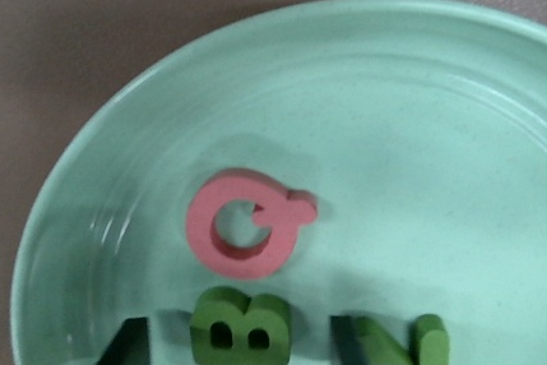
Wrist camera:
How far do I need to slide sideways to line up with the plate @ (523, 170) (m)?
0.082 m to the right.

i need the depth for the plate @ (523, 170)
Give it in m.
0.139 m.

Up or down, in the image from the gripper's camera, to point the fingers at the plate @ (523, 170)?
Up.

